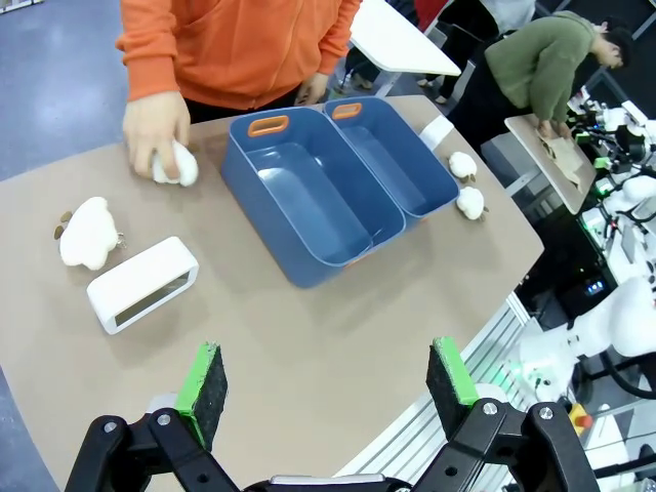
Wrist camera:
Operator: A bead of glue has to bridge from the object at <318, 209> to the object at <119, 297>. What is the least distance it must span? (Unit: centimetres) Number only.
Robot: 12.6
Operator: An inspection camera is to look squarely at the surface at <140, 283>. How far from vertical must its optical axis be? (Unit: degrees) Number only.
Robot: 2
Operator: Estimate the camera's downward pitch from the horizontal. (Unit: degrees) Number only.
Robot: 50
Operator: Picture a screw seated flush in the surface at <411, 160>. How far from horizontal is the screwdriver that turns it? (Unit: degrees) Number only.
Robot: 3
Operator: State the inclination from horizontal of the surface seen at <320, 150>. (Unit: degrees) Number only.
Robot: 86
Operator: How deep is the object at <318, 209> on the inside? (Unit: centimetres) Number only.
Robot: 8.6
